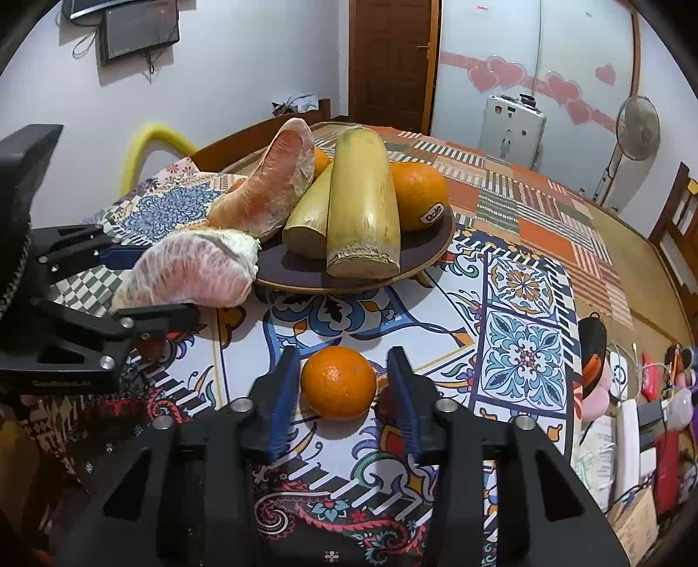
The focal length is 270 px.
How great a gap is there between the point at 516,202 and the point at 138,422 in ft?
2.974

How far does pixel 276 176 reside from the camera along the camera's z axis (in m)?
0.170

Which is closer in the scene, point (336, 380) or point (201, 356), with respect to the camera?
point (336, 380)

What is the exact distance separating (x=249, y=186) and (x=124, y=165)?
1241 mm

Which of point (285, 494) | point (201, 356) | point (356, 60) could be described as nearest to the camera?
point (285, 494)

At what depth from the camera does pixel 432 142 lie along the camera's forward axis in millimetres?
977

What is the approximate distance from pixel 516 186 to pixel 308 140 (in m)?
0.890

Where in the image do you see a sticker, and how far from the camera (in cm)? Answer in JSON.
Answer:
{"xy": [432, 215], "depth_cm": 17.1}

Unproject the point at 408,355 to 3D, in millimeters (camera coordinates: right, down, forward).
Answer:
(37, 36, 141)

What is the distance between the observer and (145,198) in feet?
0.917

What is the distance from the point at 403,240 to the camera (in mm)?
187

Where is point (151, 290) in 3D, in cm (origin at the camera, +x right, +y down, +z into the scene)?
(-11.8, 0.1, 13.8)

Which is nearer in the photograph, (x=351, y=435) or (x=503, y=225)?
(x=351, y=435)

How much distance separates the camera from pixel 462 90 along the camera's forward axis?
1350mm

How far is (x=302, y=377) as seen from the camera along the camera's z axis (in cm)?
11.1

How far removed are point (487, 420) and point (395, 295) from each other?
0.357ft

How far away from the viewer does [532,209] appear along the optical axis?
0.636 m

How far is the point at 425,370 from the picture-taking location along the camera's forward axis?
13.4 centimetres
